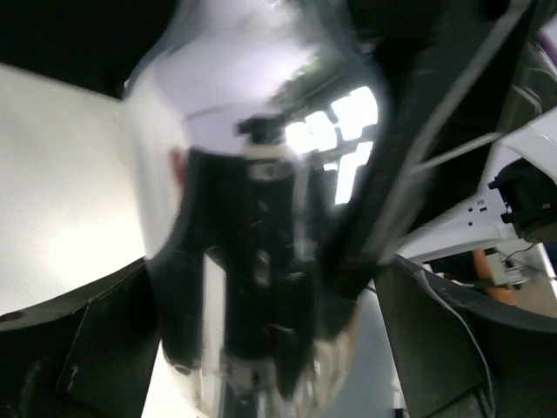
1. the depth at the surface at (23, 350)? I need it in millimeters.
Its depth is about 55 mm.
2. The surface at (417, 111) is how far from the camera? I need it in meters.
Estimated at 0.086 m.
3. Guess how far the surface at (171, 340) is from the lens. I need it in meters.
Looks like 0.111 m.
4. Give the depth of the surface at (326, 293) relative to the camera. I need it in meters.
Depth: 0.091 m.
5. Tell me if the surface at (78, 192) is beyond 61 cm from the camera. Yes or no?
No
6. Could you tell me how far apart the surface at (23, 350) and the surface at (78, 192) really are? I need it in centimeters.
Around 31.7 cm.
